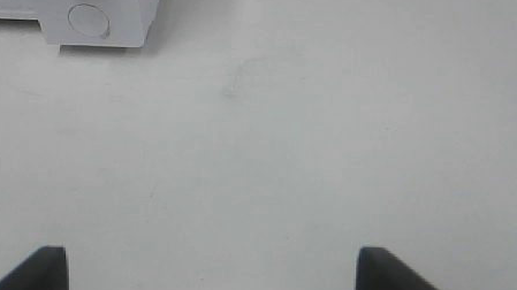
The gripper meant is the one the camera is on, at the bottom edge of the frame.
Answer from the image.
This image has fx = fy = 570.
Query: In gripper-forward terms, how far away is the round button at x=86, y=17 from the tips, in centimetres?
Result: Estimated 41.1cm.
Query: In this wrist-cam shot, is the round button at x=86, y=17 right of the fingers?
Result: No
